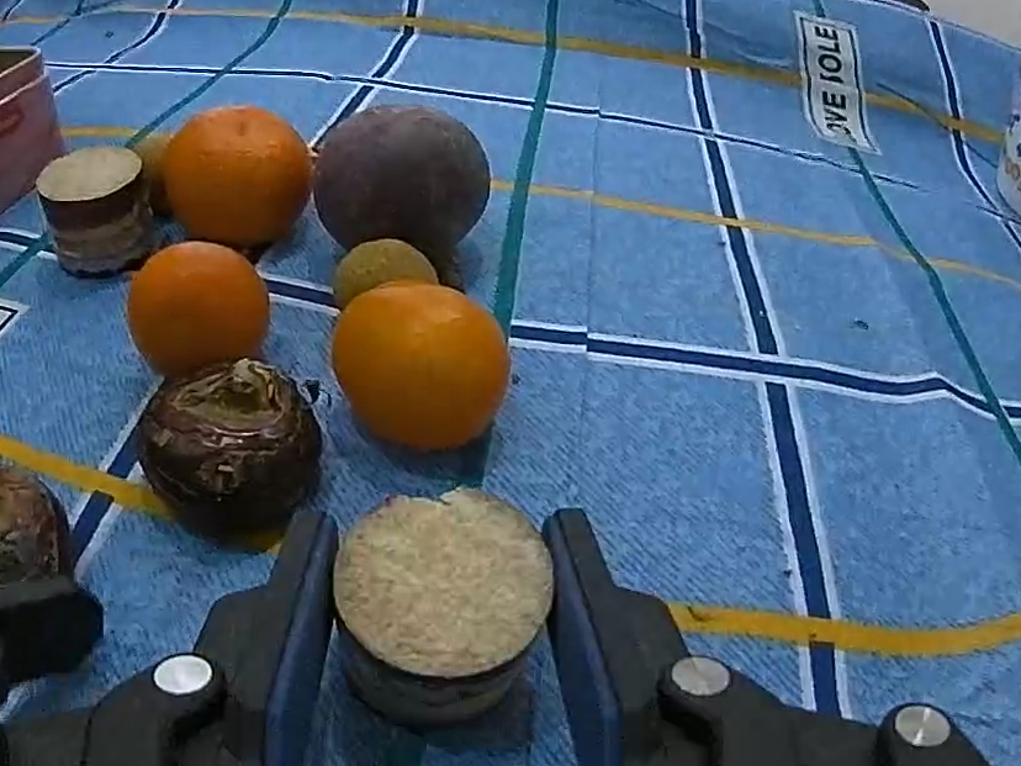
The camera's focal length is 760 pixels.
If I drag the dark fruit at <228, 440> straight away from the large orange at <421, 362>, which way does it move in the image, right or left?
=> Left.
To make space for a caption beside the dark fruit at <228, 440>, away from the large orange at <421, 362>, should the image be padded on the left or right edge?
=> Left.
